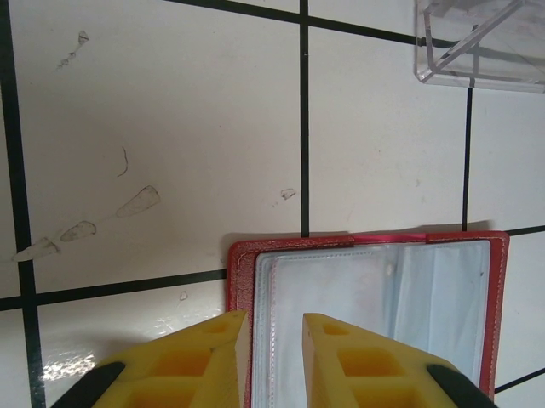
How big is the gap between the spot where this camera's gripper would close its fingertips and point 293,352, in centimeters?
6.1

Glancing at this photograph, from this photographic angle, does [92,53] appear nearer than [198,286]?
Yes

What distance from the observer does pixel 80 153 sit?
108 mm

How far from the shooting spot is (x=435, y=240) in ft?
0.56

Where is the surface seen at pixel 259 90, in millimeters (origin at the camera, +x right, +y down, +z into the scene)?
(-5, -45, 130)

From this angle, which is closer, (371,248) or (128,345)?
(128,345)

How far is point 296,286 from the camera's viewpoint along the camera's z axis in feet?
0.46

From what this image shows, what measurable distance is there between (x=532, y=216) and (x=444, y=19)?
0.13m

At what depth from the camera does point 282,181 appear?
137 millimetres

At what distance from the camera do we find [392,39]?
153mm

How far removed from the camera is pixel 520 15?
0.608ft

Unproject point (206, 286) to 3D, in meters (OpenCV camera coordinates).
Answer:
(-0.025, 0.031, 0.129)

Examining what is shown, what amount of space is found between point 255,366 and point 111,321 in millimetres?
61

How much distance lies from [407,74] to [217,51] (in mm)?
92

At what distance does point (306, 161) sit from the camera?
141 millimetres

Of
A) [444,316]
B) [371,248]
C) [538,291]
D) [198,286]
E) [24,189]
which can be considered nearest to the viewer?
[24,189]

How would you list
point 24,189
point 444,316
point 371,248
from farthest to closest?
point 444,316
point 371,248
point 24,189

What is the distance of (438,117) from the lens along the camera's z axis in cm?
16.9

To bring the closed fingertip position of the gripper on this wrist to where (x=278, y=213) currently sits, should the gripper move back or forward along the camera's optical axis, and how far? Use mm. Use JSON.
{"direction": "forward", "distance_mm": 44}

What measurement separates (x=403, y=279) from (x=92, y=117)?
14.6 centimetres

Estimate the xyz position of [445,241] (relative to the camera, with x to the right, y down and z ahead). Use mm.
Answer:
(91, 19, 175)

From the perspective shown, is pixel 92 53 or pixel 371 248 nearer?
pixel 92 53

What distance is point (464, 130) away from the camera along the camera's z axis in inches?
6.97

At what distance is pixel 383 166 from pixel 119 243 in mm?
117

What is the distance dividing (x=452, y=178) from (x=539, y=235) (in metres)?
0.09

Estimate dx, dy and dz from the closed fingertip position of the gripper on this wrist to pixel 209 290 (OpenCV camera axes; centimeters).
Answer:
(-2.5, -0.2, 3.6)

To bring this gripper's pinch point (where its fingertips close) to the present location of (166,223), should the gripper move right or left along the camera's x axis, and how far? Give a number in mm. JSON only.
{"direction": "left", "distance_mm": 39}
